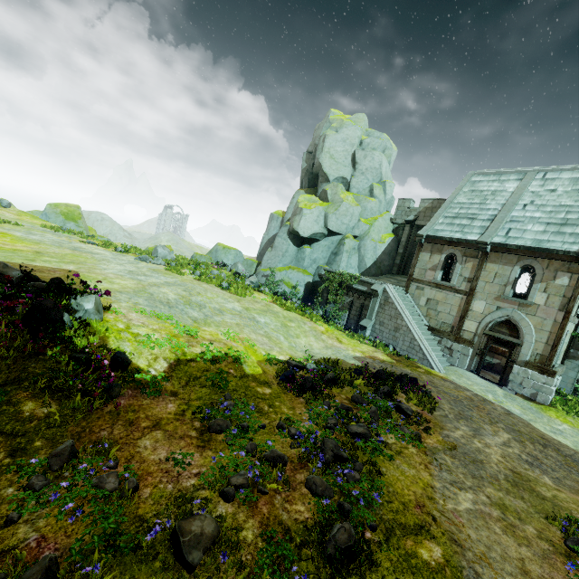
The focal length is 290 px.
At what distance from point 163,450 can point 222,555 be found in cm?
217

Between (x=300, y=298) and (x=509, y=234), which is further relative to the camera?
(x=300, y=298)

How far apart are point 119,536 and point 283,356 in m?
8.39

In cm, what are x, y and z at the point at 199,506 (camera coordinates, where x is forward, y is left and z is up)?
(450, 140, -337)

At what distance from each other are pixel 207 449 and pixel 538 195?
22.1 meters

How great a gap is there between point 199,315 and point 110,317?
4075 millimetres

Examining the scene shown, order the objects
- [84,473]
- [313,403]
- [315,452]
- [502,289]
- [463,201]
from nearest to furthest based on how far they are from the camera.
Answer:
[84,473] < [315,452] < [313,403] < [502,289] < [463,201]

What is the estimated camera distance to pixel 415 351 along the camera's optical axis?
1669 centimetres

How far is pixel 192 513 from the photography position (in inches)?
169

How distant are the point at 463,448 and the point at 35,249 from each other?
761 inches

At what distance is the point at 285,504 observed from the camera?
4.94m

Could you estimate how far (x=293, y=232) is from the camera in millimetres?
24516

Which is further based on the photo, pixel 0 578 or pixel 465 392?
pixel 465 392

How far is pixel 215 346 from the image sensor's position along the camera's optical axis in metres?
9.47

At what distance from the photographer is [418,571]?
4379 millimetres

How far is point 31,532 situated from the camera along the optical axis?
3600 mm

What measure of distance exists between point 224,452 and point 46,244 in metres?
16.8

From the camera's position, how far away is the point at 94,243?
2044 cm

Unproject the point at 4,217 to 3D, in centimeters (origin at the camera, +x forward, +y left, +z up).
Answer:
(2269, 2230, 564)

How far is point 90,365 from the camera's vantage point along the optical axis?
6105mm

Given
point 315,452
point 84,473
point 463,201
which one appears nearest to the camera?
point 84,473

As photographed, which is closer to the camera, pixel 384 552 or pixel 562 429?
pixel 384 552

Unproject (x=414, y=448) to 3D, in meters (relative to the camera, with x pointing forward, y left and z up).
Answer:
(7.69, -3.33, -4.22)
